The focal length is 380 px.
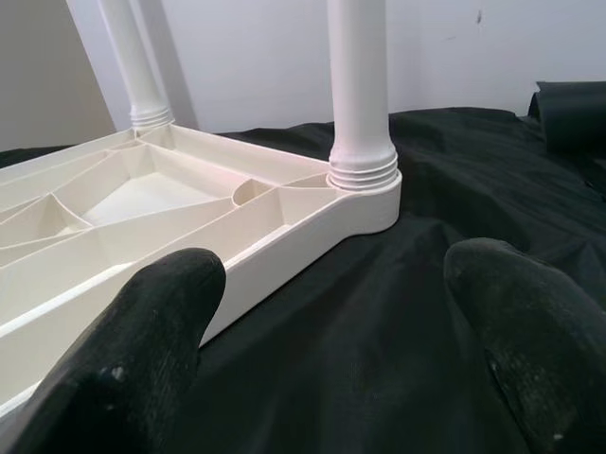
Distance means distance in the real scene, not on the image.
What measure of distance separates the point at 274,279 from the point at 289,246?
2.2 cm

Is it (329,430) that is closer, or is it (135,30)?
(329,430)

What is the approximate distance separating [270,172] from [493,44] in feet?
1.04

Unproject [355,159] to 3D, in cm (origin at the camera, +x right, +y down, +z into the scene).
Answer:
(3.6, -4.3, 26.5)

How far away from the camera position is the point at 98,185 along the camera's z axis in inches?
15.48

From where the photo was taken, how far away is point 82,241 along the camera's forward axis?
0.865ft

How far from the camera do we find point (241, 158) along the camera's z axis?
0.37 meters

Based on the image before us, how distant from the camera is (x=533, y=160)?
34.0 cm

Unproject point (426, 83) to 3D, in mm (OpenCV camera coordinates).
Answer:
(156, -174, 482)

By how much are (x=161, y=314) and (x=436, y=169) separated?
301 mm

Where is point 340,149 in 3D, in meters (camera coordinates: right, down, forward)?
(0.027, -0.052, 0.275)

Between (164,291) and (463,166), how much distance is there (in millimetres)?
316

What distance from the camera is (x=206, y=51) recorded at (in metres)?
0.53

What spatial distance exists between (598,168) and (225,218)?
0.31 m

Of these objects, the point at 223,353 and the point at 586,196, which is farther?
the point at 586,196

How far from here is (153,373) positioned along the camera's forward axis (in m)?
0.06

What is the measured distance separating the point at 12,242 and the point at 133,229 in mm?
99

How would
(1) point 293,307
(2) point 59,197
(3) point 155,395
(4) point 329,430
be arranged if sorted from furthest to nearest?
(2) point 59,197 → (1) point 293,307 → (4) point 329,430 → (3) point 155,395

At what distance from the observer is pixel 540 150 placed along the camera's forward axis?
0.36 metres

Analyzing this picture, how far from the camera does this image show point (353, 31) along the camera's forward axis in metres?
0.24

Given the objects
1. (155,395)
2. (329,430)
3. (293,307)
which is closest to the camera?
(155,395)

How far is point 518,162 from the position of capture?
341 millimetres

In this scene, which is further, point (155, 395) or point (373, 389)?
point (373, 389)
